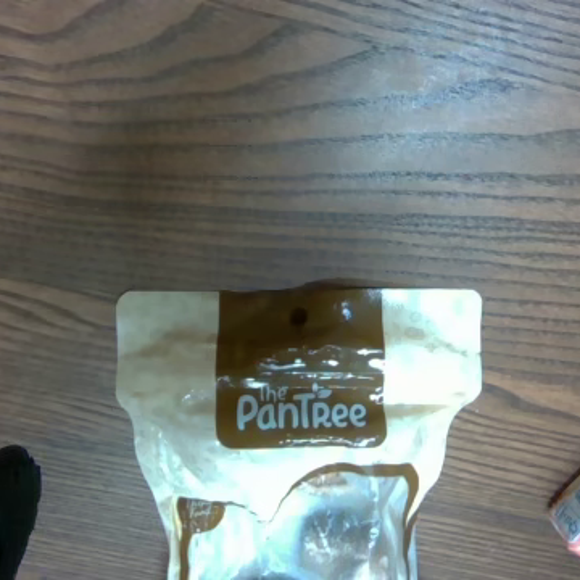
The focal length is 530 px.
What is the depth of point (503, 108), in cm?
20.4
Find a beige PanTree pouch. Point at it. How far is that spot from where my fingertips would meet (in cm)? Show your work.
Where the fingertips would meet: pixel (301, 476), depth: about 9.5 cm
Beige PanTree pouch: pixel (295, 389), depth: about 21.5 cm
Forward = object depth - fingertip depth = 21.5 - 9.5 = 12.0 cm
Right of the fingertips: about -0.4 cm
Down from the fingertips: about 0.6 cm
Distance = sqrt(forward^2 + right^2 + down^2) = sqrt(12.0^2 + (-0.4)^2 + 0.6^2) = 12.0 cm
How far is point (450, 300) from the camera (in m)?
0.224
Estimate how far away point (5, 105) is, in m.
0.203
